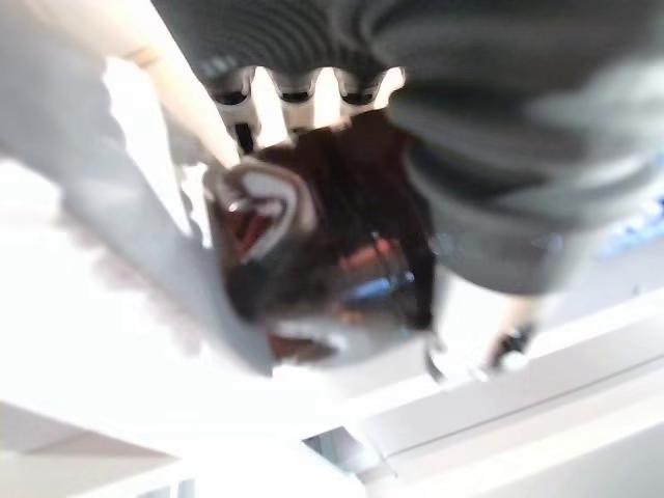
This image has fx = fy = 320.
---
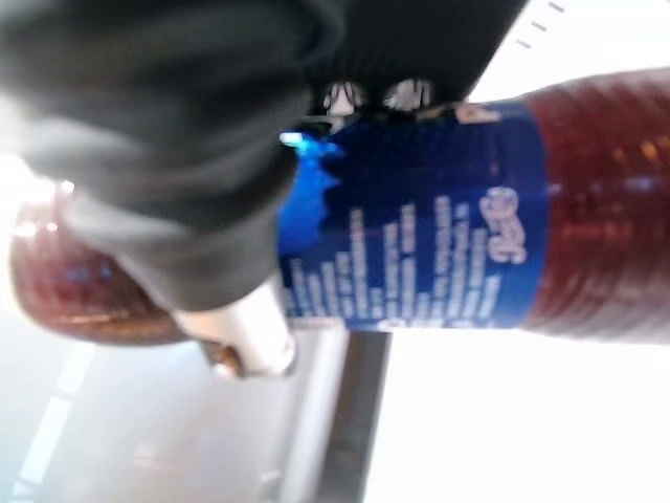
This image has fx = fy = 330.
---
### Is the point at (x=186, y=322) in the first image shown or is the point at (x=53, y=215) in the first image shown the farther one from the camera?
I'd go with the point at (x=186, y=322) in the first image shown.

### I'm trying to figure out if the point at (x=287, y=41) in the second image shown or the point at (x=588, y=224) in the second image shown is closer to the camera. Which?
the point at (x=287, y=41) in the second image shown

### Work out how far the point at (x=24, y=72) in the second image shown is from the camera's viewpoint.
The camera is 1.4 inches from the point at (x=24, y=72) in the second image shown.

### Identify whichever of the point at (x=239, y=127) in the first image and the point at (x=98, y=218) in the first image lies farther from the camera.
The point at (x=239, y=127) in the first image is deeper.

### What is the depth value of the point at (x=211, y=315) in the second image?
The point at (x=211, y=315) in the second image sits about 3.0 inches away.

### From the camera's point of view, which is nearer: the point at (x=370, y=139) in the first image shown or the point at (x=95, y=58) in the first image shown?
The nearer one is the point at (x=370, y=139) in the first image shown.

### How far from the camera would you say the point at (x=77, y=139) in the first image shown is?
Around 3.2 inches.

